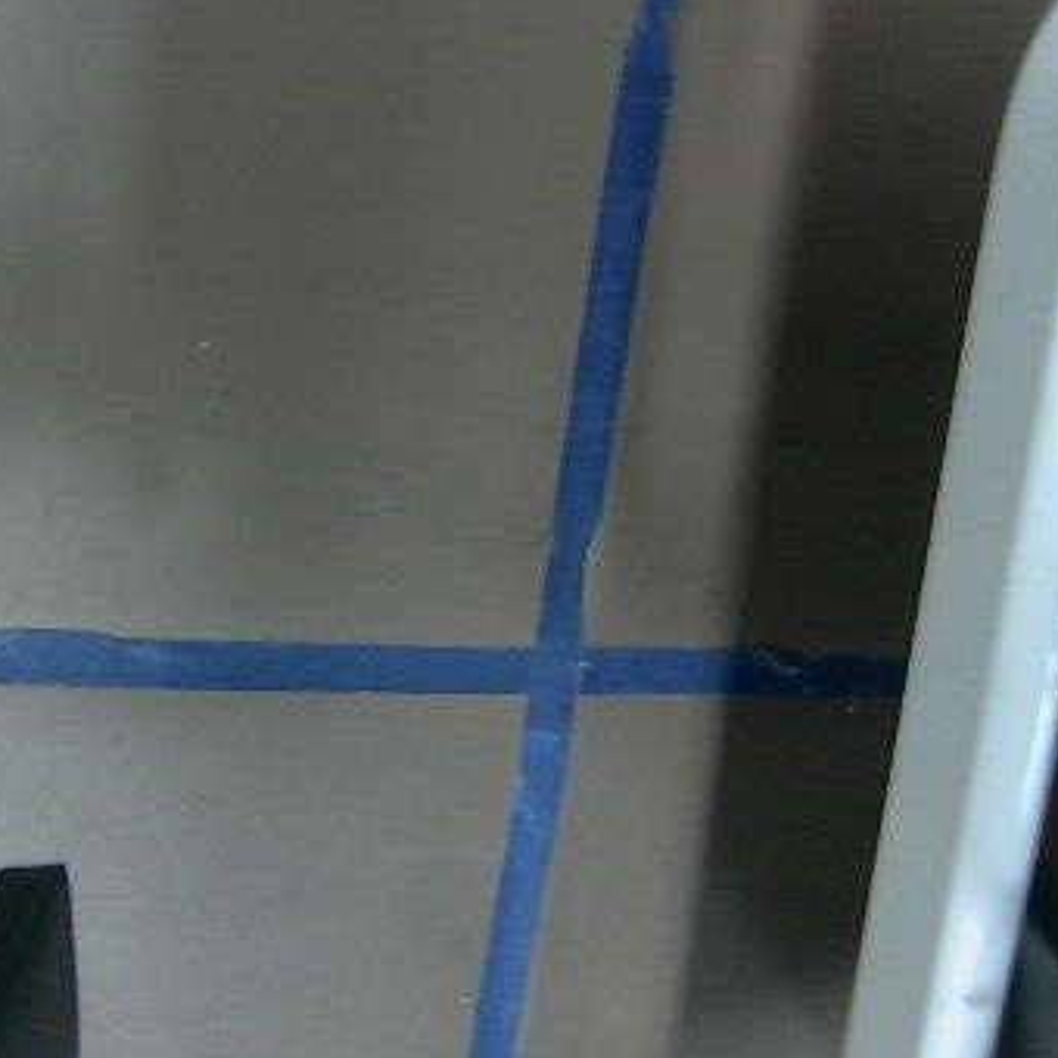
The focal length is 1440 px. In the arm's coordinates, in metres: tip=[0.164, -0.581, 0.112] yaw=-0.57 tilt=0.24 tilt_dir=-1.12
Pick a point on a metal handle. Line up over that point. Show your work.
Metal handle: pixel (1019, 558)
Spot straight below the gripper: (324, 535)
Offset right in the image ≈ 0.053 m
Offset up in the image ≈ 0.038 m
Image right, in the arm's axes = (cos(yaw), sin(yaw)) = (cos(-0.57), sin(-0.57)) = (0.842, -0.540)
Image up, in the arm's axes = (-sin(yaw), cos(yaw)) = (0.540, 0.842)
Move = offset right × image right + offset up × image up = 0.053 × (0.842, -0.540) + 0.038 × (0.540, 0.842) = (0.065, 0.003) m
New position = tip + move = (0.164, -0.581) + (0.065, 0.003) = (0.229, -0.578) m
Length of the move = √(0.065² + 0.003²) = 0.065 m
Lined up before moving (within 0.02 m)? 0.065 ≥ 0.02, so no
